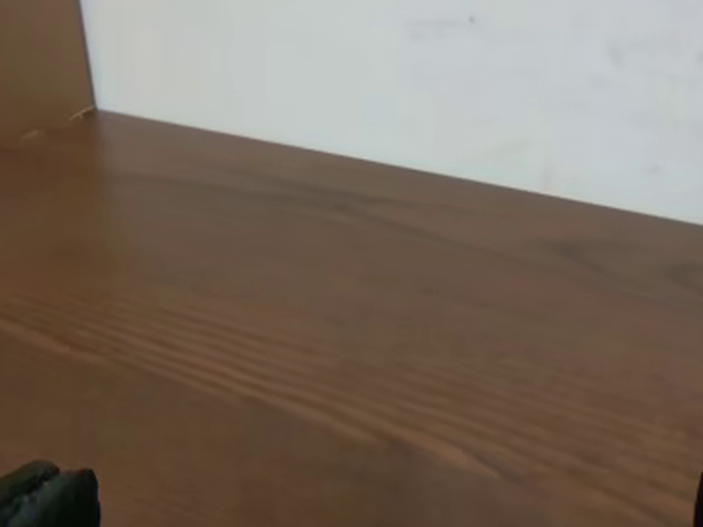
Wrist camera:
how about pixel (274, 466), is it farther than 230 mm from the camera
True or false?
True.

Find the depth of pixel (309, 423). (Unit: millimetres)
350 mm.

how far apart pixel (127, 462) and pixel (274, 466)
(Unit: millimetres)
70 mm.

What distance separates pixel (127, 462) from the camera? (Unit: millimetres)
325 mm.

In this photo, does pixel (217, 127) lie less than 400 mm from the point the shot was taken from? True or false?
False.

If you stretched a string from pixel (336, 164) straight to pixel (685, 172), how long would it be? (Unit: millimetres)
318 mm.

